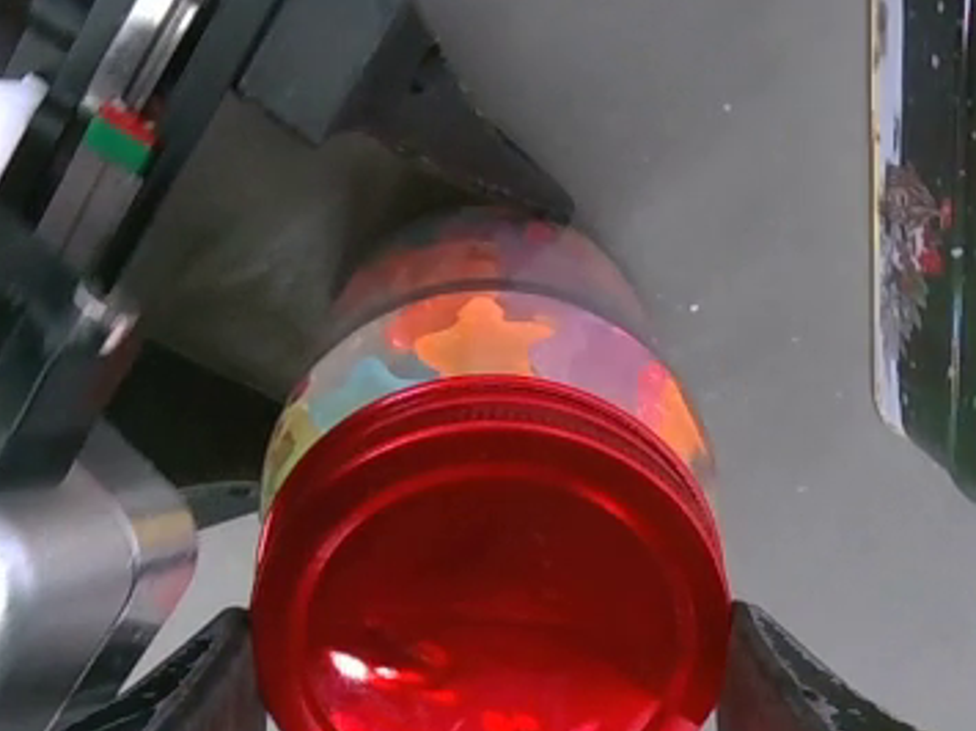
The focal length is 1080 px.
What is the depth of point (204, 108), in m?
0.129
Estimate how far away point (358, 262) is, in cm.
24.6
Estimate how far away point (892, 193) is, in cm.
24.1
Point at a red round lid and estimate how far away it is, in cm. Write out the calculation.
Position in the image: (493, 592)
Edges: (254, 605), (727, 605)
Size in pixels = 727 − 254 = 473 px
True size ≈ 6.1 cm
Depth = focal length × true size / size in pixels = 1080 × 6.1 / 473 = 13.9 cm
